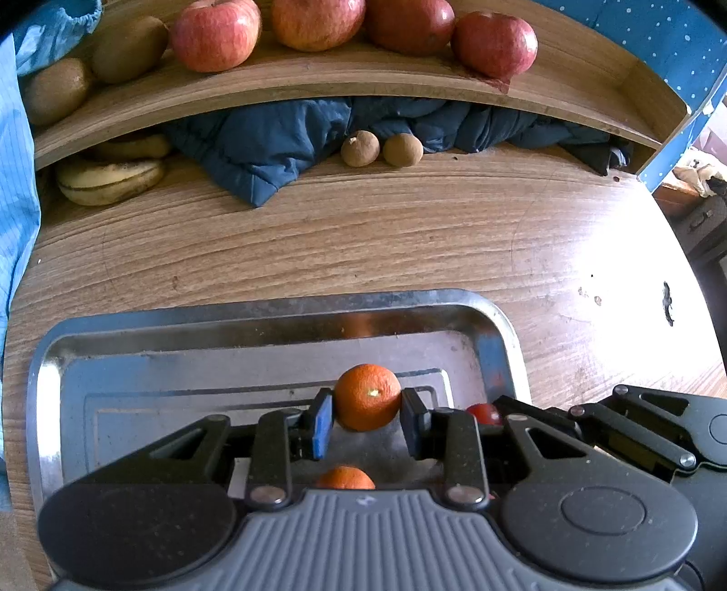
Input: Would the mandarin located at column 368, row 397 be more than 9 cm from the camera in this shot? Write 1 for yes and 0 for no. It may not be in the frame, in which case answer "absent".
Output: 1
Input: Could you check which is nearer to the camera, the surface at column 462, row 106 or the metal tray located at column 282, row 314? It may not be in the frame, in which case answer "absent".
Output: The metal tray located at column 282, row 314
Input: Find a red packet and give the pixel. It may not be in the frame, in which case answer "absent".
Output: absent
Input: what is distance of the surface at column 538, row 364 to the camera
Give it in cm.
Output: 19.5 cm
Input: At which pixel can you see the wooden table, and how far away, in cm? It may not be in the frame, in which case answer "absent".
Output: column 364, row 241, 21.0 cm
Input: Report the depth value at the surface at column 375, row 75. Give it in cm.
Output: 18.2 cm
